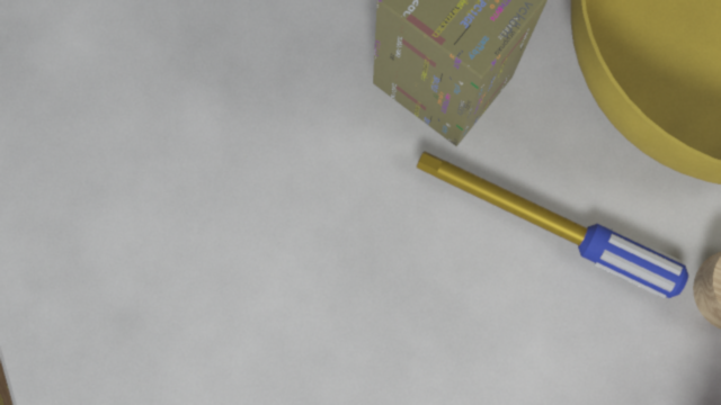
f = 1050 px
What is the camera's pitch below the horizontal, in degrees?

78 degrees

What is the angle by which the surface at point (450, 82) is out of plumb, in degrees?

0 degrees

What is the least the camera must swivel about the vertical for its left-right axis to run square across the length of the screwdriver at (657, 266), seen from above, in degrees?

65 degrees

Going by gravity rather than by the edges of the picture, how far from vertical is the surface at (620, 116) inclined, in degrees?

5 degrees

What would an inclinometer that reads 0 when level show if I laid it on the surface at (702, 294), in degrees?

90 degrees

